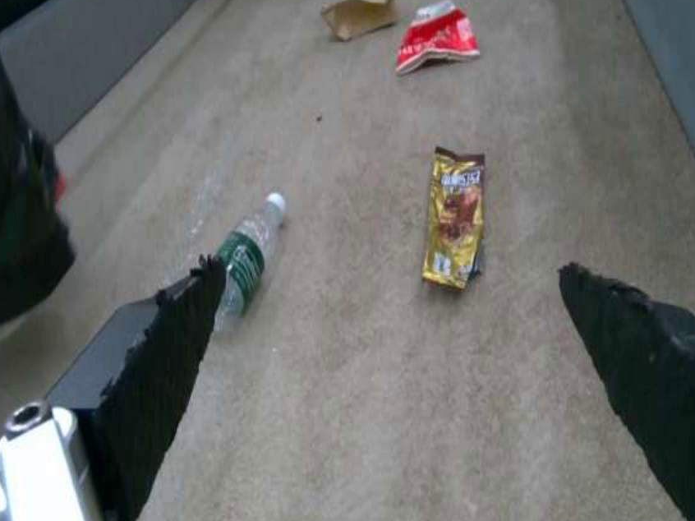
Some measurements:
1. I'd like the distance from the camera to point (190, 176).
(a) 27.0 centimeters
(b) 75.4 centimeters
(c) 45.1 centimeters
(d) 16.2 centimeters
b
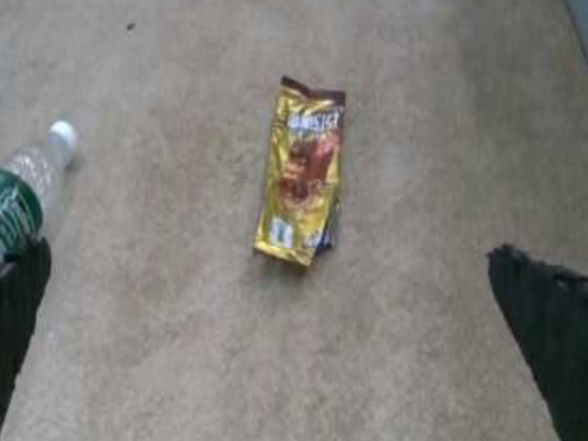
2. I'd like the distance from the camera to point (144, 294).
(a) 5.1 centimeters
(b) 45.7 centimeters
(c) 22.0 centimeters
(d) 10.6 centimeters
b
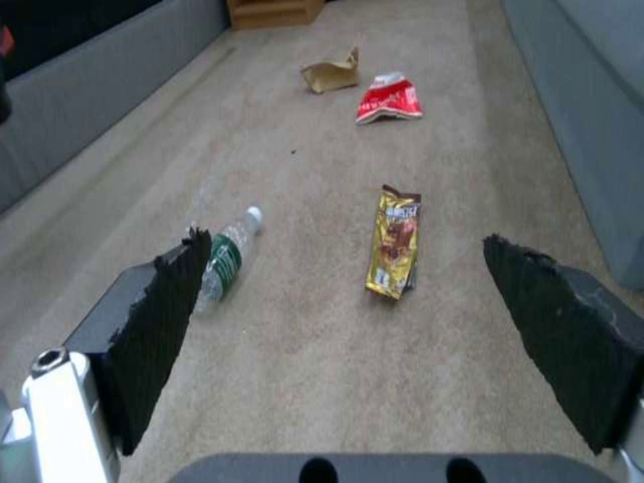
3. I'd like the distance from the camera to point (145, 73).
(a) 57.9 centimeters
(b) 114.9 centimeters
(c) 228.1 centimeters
b
